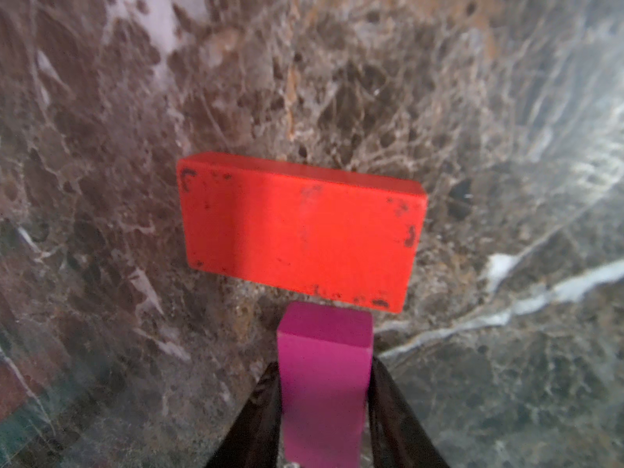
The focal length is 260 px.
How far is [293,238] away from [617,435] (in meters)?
0.119

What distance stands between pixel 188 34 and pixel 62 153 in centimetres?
6.4

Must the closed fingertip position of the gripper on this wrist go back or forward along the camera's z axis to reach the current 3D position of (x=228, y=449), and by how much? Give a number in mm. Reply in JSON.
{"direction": "back", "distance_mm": 35}

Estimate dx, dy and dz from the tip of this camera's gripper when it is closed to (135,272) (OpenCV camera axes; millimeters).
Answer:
(-75, -34, 12)

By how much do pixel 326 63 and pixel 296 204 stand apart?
33 millimetres

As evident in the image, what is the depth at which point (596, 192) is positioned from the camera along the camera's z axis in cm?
5.8

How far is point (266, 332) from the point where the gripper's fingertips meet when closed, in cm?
2.6

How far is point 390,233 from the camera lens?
0.195 feet

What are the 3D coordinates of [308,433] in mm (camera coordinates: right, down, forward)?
(-1, 64, 92)

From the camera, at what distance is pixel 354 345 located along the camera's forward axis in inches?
2.98

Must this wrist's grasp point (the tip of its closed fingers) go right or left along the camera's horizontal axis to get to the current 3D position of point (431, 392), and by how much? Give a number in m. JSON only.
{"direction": "right", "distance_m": 0.038}

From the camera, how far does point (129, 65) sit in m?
0.076

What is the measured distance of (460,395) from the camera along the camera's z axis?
90 mm

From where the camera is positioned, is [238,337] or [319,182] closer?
[319,182]

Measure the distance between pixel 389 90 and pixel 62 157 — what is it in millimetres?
111

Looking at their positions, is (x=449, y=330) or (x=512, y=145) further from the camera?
(x=449, y=330)

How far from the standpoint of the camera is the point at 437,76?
0.058m

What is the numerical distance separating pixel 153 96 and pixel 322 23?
0.052m

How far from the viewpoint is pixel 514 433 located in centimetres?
9.0

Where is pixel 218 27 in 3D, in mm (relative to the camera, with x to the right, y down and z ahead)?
(-23, -49, 66)

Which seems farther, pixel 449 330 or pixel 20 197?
pixel 20 197

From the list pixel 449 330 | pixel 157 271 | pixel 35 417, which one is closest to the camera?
pixel 449 330

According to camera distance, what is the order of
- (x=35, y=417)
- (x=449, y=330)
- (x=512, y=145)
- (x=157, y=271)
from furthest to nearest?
(x=35, y=417)
(x=157, y=271)
(x=449, y=330)
(x=512, y=145)

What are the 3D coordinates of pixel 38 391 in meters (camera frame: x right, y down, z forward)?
(-0.166, 0.090, 0.169)

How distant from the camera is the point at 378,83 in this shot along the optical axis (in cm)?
6.1

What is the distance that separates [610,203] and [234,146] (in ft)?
0.316

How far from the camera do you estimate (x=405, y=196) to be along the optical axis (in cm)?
5.6
